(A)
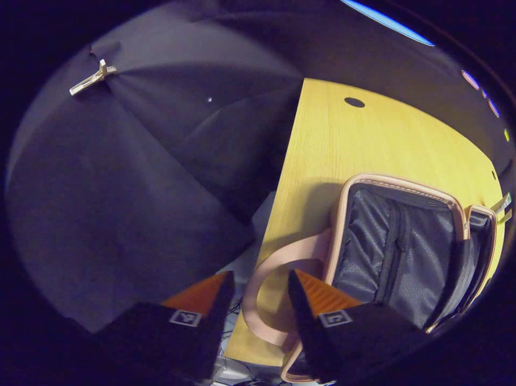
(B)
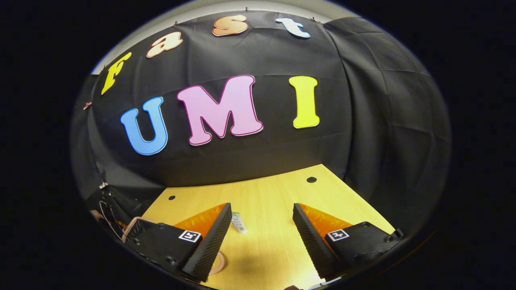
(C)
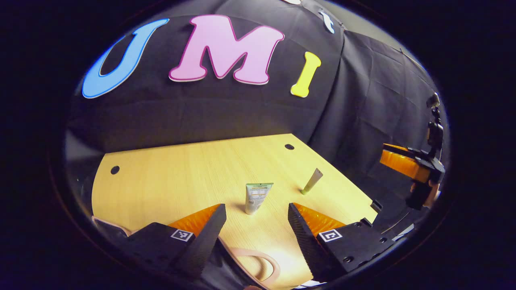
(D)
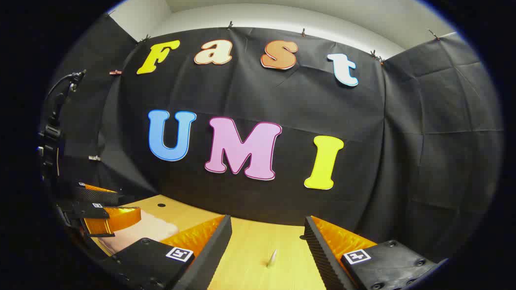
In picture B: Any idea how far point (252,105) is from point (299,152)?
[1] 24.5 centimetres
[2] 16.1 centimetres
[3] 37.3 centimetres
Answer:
3
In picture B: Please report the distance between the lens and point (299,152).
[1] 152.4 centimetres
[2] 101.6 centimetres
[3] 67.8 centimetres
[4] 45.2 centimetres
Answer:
3
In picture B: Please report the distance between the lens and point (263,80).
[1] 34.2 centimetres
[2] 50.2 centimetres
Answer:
2
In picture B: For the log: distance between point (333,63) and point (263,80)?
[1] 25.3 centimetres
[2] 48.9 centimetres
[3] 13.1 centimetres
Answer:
2
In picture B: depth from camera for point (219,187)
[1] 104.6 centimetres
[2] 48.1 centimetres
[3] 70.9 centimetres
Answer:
3
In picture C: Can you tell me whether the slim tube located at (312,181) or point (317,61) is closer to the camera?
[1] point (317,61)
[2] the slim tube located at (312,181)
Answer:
2
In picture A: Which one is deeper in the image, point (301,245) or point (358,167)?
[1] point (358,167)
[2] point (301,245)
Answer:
1
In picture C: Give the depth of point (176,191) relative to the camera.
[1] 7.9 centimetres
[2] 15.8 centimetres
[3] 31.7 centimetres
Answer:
3
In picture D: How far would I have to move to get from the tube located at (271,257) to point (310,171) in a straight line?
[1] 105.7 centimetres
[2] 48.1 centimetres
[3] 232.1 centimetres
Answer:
2
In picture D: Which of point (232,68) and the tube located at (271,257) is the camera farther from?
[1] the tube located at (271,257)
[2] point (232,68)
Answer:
2
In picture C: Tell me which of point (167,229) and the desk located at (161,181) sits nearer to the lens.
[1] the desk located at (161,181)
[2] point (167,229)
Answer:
2
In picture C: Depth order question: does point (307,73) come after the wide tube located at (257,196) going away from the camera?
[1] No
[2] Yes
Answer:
2
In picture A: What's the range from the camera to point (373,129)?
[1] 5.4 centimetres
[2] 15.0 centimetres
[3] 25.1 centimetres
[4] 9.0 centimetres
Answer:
3
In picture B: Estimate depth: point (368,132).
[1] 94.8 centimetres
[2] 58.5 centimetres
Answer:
2
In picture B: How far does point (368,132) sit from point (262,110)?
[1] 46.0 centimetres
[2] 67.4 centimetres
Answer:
2
